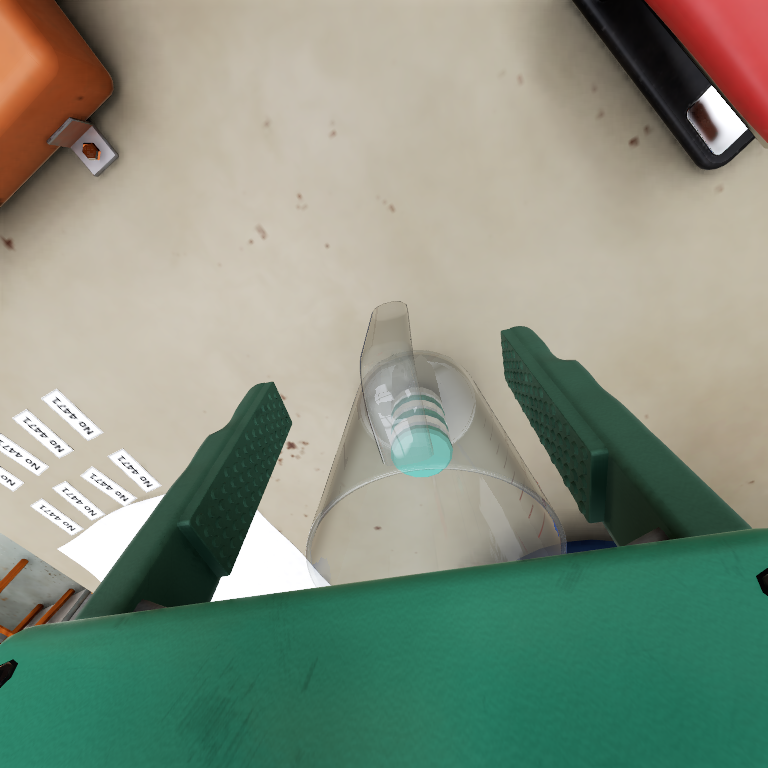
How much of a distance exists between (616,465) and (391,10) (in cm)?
24.4

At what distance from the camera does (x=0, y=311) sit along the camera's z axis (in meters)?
0.267

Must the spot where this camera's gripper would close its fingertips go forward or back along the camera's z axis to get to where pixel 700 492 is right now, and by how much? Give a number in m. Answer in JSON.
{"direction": "back", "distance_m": 0.088}

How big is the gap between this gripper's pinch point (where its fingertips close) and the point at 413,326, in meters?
0.126

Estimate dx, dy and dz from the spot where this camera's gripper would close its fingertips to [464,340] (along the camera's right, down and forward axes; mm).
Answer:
(59, -30, 122)

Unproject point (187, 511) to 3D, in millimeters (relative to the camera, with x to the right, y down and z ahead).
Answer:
(-48, 31, 88)

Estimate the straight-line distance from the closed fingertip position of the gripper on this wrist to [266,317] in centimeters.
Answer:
15.4

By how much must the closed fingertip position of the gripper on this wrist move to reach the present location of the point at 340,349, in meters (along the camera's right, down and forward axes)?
(-0.035, -0.024, 0.128)

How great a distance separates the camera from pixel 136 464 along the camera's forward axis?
1.085 ft

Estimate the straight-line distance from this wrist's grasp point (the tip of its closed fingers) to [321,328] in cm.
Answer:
13.5

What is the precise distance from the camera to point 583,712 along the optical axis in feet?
0.102

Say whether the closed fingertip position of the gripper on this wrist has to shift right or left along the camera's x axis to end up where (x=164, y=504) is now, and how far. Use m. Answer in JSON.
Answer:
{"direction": "left", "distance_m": 0.058}

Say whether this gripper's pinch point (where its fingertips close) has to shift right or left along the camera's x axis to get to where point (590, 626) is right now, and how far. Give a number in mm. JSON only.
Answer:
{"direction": "right", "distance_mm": 19}

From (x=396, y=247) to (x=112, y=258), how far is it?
197mm

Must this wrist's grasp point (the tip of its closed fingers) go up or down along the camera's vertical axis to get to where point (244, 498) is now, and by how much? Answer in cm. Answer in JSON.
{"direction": "down", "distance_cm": 3.7}

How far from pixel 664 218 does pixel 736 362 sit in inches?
5.24

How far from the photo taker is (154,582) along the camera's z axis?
0.076 meters

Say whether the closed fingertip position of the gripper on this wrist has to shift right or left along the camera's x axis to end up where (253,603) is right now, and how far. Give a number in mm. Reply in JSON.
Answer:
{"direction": "left", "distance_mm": 20}

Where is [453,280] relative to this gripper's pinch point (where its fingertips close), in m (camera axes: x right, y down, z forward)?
(0.047, -0.069, 0.102)

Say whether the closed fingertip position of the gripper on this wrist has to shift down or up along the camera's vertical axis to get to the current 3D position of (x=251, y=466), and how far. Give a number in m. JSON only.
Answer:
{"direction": "down", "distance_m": 0.029}
